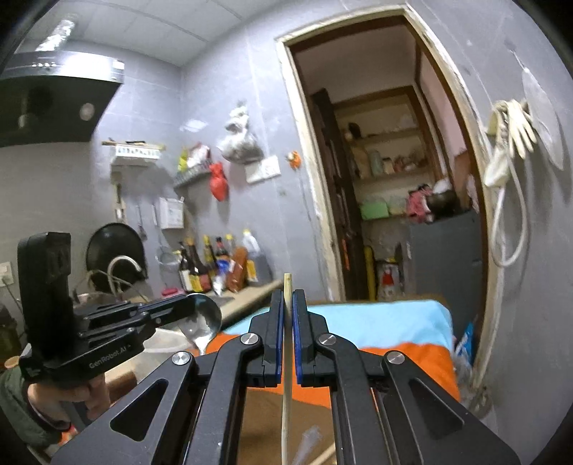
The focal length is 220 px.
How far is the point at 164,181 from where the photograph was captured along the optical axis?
3.541 ft

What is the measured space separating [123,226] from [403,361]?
1064 millimetres

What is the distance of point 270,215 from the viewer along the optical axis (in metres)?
0.980

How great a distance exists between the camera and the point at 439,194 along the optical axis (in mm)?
1043

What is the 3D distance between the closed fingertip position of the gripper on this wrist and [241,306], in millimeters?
667

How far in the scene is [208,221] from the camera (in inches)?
45.98

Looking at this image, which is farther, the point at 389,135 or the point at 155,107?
the point at 389,135

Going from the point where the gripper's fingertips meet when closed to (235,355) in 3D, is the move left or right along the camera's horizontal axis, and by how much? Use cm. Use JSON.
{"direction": "left", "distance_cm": 1.9}

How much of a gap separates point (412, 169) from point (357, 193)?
60.4cm

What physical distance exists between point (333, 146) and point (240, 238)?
1.051 m

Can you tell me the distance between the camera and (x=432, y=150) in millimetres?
1533

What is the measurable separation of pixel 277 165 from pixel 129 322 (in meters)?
0.885

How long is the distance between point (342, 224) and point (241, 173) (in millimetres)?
910

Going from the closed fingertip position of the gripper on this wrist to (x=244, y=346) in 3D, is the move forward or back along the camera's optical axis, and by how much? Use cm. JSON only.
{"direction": "back", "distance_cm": 5.2}

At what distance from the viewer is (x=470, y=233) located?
34.19 inches

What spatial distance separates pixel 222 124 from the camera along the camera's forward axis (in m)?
1.036

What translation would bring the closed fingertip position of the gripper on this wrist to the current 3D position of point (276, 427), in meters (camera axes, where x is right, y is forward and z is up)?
(-0.012, 0.078, -0.209)

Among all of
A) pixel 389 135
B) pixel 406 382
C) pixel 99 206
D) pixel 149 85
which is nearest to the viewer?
pixel 406 382

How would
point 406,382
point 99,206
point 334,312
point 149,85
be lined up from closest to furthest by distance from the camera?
point 406,382 < point 334,312 < point 99,206 < point 149,85

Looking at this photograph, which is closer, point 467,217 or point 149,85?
point 467,217

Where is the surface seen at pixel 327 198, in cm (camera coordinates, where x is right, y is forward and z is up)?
(17.9, 89.5, 16.8)

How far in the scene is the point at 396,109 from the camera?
1714 mm

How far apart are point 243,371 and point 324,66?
2.246m

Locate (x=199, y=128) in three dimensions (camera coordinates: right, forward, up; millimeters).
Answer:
(-501, 1118, 653)

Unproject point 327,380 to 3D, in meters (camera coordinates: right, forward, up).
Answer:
(0.016, 0.068, -0.053)

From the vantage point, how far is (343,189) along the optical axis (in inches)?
62.80

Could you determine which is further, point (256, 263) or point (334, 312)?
point (256, 263)
